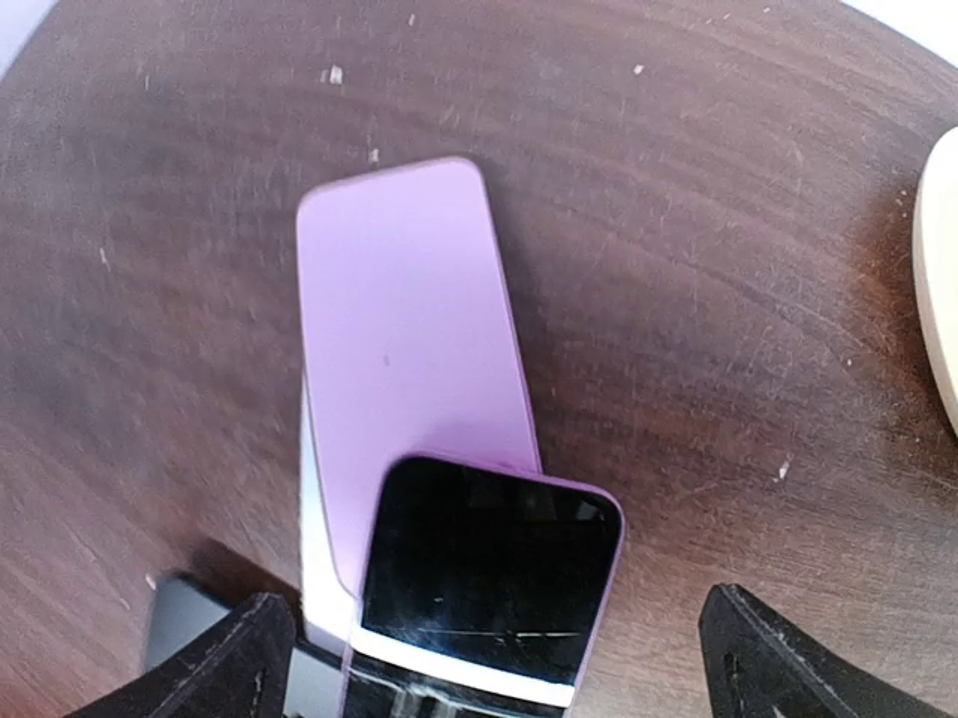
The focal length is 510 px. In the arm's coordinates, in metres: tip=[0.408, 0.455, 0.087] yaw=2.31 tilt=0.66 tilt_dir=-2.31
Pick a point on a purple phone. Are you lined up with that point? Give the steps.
Purple phone: at (490, 561)
Where the gripper would land, going straight down: (504, 587)
Error right in the picture ~ -0.004 m
Error up in the picture ~ 0.008 m
Picture right, in the arm's axes = (cos(yaw), sin(yaw)) = (cos(2.31), sin(2.31)) = (-0.674, 0.739)
Picture up, in the arm's axes = (-sin(yaw), cos(yaw)) = (-0.739, -0.674)
Move = error right * picture right + error up * picture up = -0.004 * (-0.674, 0.739) + 0.008 * (-0.739, -0.674) = (-0.003, -0.008) m
Goal = tip + move = (0.408, 0.455) + (-0.003, -0.008) = (0.405, 0.447) m
Length of the move = sqrt((-0.003)**2 + (-0.008)**2) = 0.009 m
Lined up (within 0.02 m)? 0.009 < 0.02, so yes
